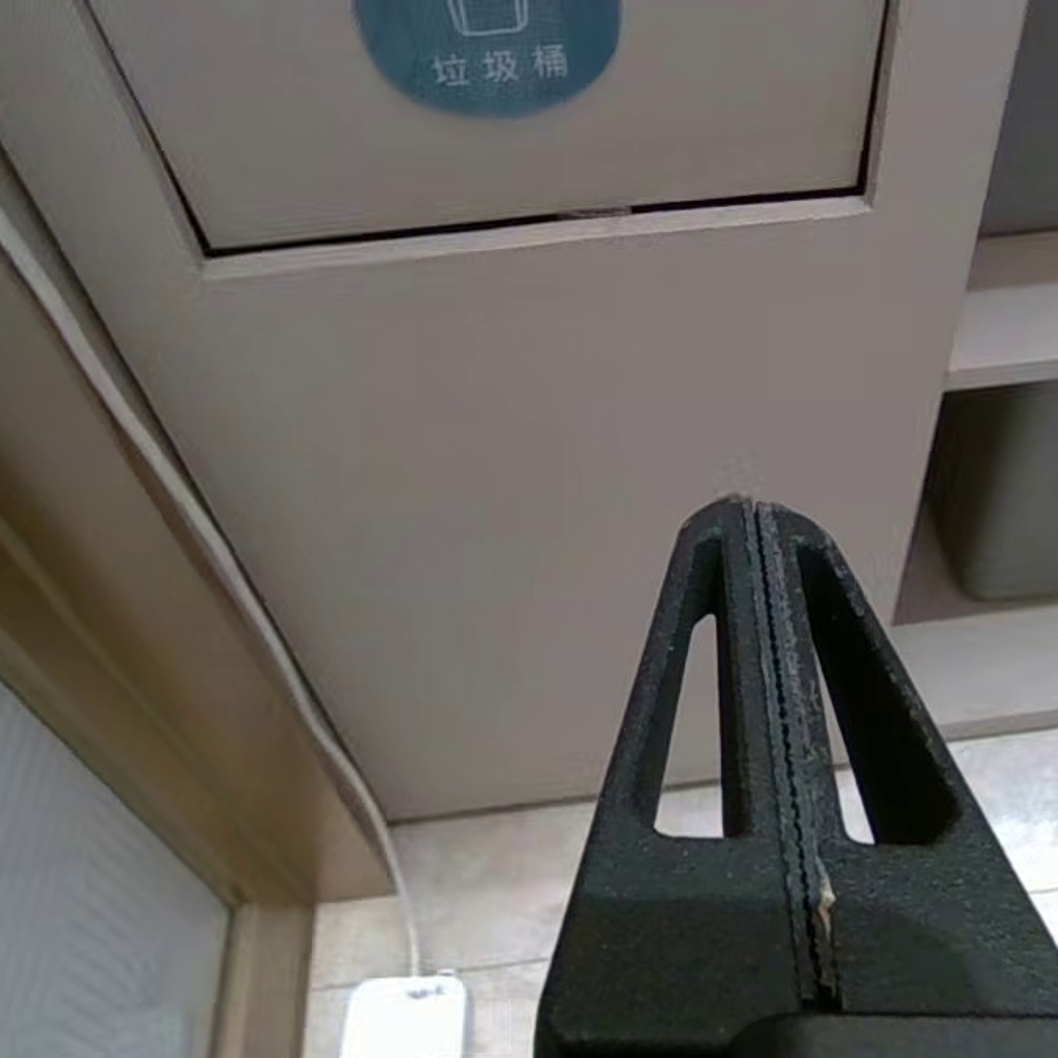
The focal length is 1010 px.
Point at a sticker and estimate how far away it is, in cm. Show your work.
Position in the image: (478, 57)
Endpoints: (372, 58), (610, 58)
Size in the image = 610 − 372 = 238 px
True size ≈ 9.2 cm
Depth = focal length × true size / size in the image = 1010 × 9.2 / 238 = 39.0 cm
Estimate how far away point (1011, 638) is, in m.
0.935
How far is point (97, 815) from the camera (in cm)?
59.0
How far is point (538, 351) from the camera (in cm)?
50.1
